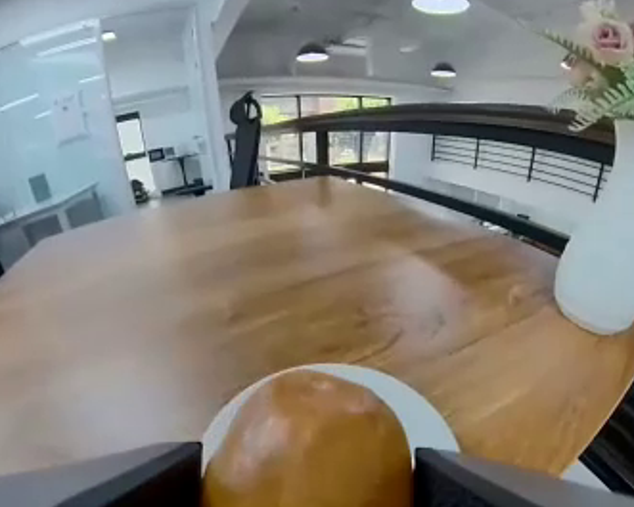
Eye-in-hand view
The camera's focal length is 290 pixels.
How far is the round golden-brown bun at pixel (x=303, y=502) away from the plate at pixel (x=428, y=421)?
Approximately 14.3 cm.
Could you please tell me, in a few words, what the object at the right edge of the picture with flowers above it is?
A white vase
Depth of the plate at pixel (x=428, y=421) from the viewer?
Approximately 16.2 cm.
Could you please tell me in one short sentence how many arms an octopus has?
An octopus has eight arms.
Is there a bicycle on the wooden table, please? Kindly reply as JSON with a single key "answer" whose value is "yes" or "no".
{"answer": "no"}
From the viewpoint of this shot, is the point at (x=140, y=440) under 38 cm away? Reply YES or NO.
YES.
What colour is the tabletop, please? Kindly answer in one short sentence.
The tabletop is brown.
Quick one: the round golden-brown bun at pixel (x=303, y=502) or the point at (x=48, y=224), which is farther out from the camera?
The point at (x=48, y=224).
